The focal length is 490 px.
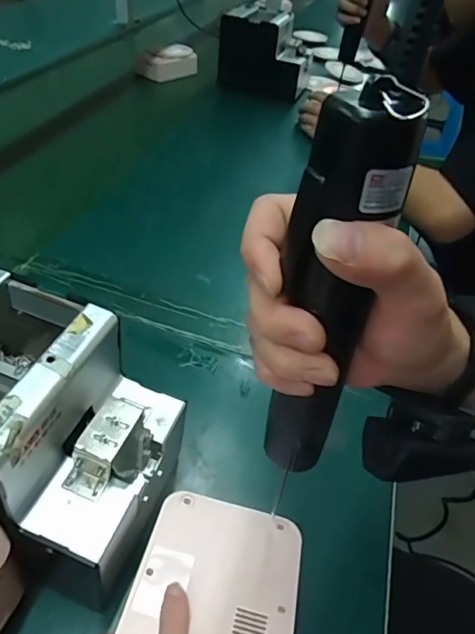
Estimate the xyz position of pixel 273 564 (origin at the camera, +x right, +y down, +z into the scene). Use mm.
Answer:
(23, 158, 321)

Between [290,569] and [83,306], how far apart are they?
0.719 ft

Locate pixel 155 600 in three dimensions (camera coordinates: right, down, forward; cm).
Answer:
(-4.9, 16.7, 29.5)

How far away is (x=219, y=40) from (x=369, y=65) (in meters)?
0.460

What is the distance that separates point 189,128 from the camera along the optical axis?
1.031 meters

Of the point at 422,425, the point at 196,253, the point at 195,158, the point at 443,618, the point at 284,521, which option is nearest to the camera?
the point at 422,425

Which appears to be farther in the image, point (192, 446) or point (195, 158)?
point (195, 158)

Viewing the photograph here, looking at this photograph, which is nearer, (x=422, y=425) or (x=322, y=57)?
(x=422, y=425)

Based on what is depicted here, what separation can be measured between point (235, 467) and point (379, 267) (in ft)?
0.951

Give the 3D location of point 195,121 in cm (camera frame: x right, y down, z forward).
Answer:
(-9.0, -42.0, 103.4)

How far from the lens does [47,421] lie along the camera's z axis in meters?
0.283

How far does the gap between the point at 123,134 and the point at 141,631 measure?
0.988 metres

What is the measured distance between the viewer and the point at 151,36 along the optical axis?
1.471 meters

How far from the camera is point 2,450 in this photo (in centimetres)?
25.0

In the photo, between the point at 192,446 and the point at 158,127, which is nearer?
the point at 192,446

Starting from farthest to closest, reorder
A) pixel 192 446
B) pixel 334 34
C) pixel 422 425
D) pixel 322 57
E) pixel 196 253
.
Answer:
pixel 334 34 > pixel 322 57 > pixel 196 253 > pixel 192 446 > pixel 422 425

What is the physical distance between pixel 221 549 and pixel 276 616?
2.00 inches

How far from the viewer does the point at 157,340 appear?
0.508m

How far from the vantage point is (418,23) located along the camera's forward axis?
90.1cm

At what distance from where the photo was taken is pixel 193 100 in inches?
41.35

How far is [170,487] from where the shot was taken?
40.0 cm

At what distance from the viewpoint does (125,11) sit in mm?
1343

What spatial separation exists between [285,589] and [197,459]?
0.136 m
